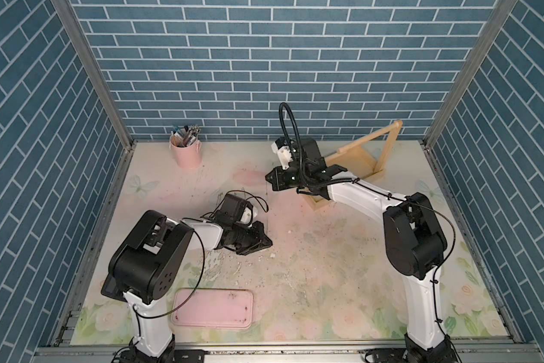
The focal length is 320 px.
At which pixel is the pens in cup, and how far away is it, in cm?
(187, 135), 102.3 cm
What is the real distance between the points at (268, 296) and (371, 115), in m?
0.737
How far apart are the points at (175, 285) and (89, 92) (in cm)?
66.6
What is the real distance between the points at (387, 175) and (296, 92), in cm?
43.5
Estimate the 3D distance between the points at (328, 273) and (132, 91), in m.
0.875
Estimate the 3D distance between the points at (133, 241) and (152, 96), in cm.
72.1
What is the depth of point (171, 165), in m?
1.163
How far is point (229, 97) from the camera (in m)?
1.111
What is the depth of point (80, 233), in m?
0.970
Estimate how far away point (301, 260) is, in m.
0.934
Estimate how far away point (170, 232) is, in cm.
56.6
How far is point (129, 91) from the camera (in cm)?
109.2
